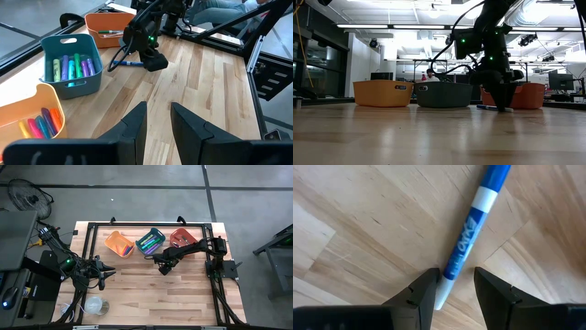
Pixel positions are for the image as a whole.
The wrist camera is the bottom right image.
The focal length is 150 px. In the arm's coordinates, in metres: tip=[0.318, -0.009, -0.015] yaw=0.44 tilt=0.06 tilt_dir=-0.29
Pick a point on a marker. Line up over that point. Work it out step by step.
Marker: pixel (469, 243)
Where the gripper would land: (456, 272)
Offset right in the picture ≈ 0.005 m
Offset up in the picture ≈ 0.027 m
Picture right, in the arm's axes = (cos(yaw), sin(yaw)) = (cos(0.44), sin(0.44)) = (0.905, 0.426)
Picture up, in the arm's axes = (-sin(yaw), cos(yaw)) = (-0.426, 0.905)
Move = offset right · picture right + offset up · picture up = 0.005 · (0.905, 0.426) + 0.027 · (-0.426, 0.905) = (-0.007, 0.027) m
New position = tip + move = (0.318, -0.009) + (-0.007, 0.027) = (0.311, 0.018) m
Length of the move = √((-0.007)² + 0.027²) = 0.028 m
Lined up to begin with (within 0.02 m)? 0.028 ≥ 0.02, so no
